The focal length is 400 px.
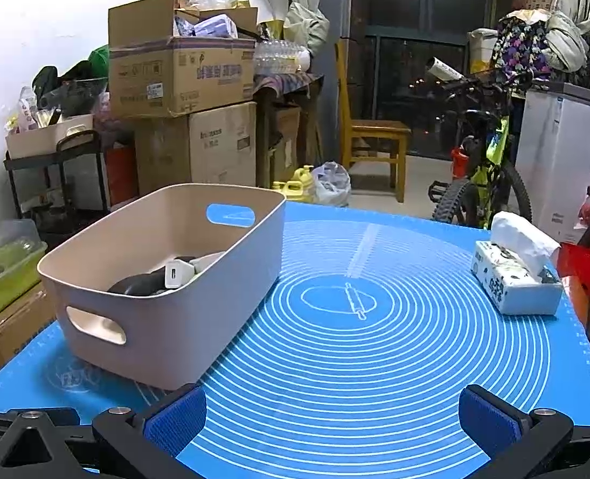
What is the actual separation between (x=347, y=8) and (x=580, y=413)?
2.63 m

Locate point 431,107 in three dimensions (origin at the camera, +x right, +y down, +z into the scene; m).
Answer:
(1.130, -1.163, 3.194)

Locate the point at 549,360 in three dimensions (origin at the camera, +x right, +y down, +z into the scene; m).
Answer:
(0.298, 0.135, 0.388)

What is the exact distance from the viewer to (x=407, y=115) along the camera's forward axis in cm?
328.0

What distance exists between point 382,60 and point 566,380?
3.27 metres

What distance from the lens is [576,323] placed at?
0.45m

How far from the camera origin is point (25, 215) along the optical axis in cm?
118.9

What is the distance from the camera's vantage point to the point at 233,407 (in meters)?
0.35

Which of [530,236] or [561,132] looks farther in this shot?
[561,132]

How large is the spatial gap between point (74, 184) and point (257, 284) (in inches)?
46.05

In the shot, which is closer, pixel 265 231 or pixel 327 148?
pixel 265 231

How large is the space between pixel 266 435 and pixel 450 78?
1562 mm

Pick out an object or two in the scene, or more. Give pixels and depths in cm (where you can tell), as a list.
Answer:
- bicycle (480, 166): 115.9 cm
- tissue box (515, 275): 47.1 cm
- beige plastic bin (212, 316): 37.2 cm
- white charger (177, 272): 50.0 cm
- wooden chair (372, 138)
- blue mat (384, 348): 42.6 cm

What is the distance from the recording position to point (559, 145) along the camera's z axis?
1335mm

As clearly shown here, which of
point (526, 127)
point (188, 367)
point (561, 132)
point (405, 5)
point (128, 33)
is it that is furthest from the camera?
point (405, 5)

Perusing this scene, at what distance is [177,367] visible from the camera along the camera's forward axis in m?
0.34

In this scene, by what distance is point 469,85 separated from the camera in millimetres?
1378

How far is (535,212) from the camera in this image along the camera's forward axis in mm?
1551
